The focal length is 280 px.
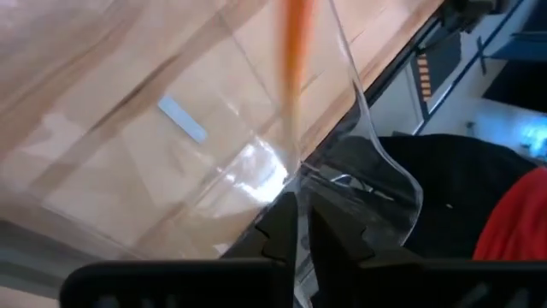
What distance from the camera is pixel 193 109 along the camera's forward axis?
0.589ft

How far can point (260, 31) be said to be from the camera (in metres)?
0.190

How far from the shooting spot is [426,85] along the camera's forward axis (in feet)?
6.285

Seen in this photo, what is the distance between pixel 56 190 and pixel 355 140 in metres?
0.259

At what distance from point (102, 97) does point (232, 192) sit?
4.43 inches

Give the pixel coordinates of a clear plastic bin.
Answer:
(170,128)

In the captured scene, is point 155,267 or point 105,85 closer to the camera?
point 155,267

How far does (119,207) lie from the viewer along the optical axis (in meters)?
0.175

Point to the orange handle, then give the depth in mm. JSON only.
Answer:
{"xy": [294, 95], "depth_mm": 228}

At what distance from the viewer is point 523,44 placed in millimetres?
2300

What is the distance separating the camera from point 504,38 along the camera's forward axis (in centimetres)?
237.2

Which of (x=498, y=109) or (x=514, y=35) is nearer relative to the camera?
(x=514, y=35)

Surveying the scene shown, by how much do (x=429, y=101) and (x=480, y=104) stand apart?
0.968 m

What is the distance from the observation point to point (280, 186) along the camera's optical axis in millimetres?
257

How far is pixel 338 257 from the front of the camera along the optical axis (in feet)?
0.222

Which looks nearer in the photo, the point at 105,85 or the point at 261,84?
the point at 105,85

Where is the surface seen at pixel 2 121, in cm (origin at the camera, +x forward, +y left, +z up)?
(12.9, 12.9, 1.6)

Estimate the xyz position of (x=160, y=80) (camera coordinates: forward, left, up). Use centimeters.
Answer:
(16.2, 6.8, 4.5)

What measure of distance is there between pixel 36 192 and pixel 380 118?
180.1 cm

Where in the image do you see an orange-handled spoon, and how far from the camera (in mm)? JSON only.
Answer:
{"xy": [295, 60], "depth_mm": 216}
